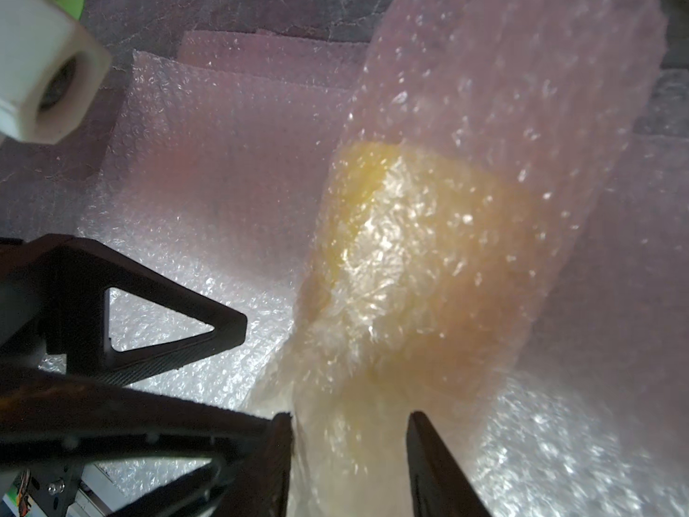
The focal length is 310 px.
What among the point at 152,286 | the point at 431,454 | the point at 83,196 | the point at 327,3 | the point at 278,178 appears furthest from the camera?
the point at 83,196

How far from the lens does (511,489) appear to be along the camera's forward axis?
0.150 meters

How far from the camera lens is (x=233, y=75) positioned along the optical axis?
0.255 metres

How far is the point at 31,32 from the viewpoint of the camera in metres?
0.074

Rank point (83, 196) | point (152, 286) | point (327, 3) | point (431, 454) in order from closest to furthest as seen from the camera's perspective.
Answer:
point (431, 454), point (152, 286), point (327, 3), point (83, 196)

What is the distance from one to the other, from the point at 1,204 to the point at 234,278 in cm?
39.7

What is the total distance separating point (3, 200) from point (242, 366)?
417 millimetres

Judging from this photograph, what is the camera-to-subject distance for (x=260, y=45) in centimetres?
25.2

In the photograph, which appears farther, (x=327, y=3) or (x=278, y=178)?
(x=327, y=3)

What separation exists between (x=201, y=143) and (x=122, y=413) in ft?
0.730

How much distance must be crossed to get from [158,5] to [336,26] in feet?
0.671

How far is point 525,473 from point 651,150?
14.5cm

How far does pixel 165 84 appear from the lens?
0.947 feet

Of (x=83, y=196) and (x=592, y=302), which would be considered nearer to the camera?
(x=592, y=302)

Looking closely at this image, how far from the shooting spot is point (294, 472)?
14.4 centimetres

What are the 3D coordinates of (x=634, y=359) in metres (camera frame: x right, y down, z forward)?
(0.124, 0.040, 0.135)

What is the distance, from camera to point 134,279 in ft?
0.434

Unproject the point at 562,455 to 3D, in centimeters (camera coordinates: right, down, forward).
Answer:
(9.9, 8.3, 14.3)

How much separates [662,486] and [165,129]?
1.235ft

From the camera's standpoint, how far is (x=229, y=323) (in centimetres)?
15.1

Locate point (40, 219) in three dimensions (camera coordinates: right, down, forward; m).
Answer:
(-0.345, -0.041, 0.355)

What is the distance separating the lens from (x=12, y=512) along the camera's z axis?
11.93 inches
